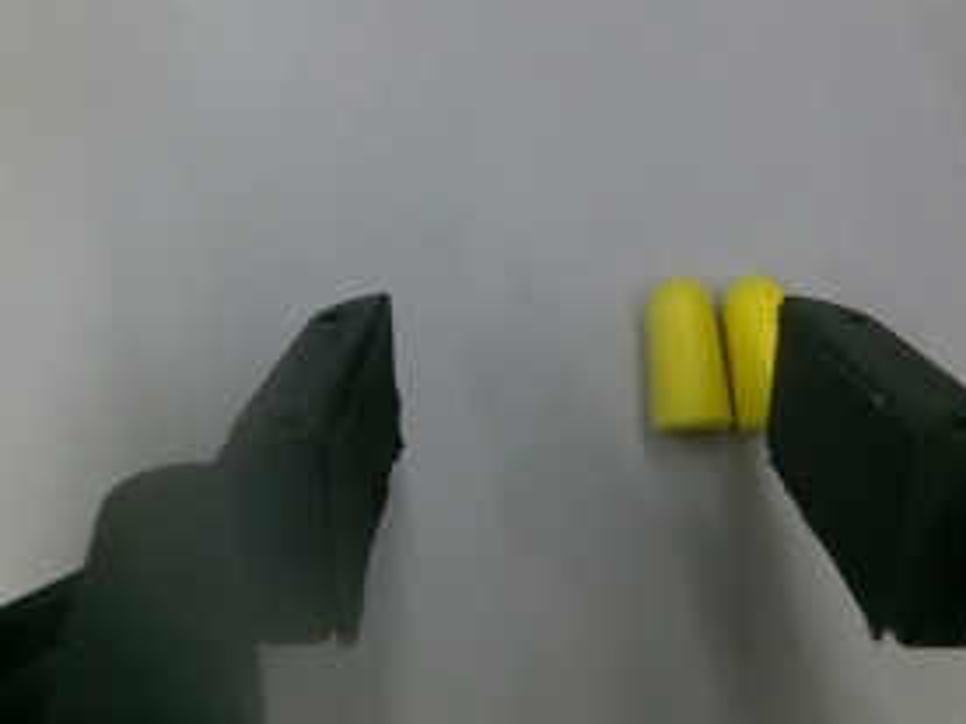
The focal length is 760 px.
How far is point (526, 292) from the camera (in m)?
0.14
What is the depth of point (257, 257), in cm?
14.1
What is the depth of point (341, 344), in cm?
8.4
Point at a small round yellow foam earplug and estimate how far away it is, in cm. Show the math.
Location: (684, 362)
Opposite edges: (682, 277), (692, 427)
Size in the image = √((692 − 682)² + (427 − 277)²) = 150 px
Physical size ≈ 2.5 cm
Distance = focal length × physical size / size in the image = 760 × 2.5 / 150 = 12.7 cm
